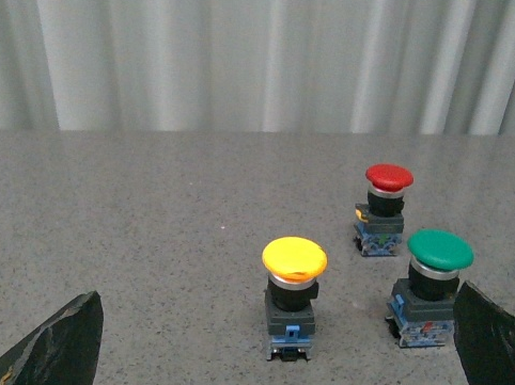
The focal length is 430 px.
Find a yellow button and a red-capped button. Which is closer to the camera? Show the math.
Yellow button: pixel (297, 259), depth: about 25.3 cm
Red-capped button: pixel (389, 178), depth: about 35.2 cm
Comparison: 25.3 < 35.2
Closer to the camera: yellow button
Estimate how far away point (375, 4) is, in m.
0.590
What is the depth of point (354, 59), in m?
0.634
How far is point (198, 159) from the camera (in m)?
0.585
